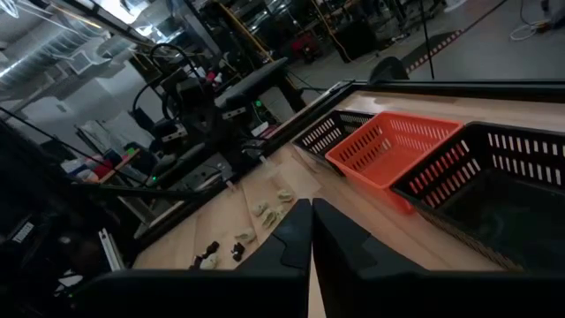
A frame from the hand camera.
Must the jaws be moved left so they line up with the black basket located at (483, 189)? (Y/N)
N.
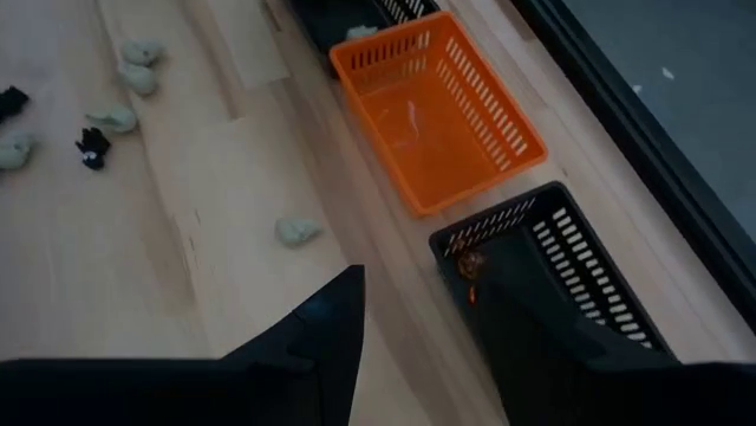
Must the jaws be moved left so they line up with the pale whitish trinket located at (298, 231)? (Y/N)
Y.
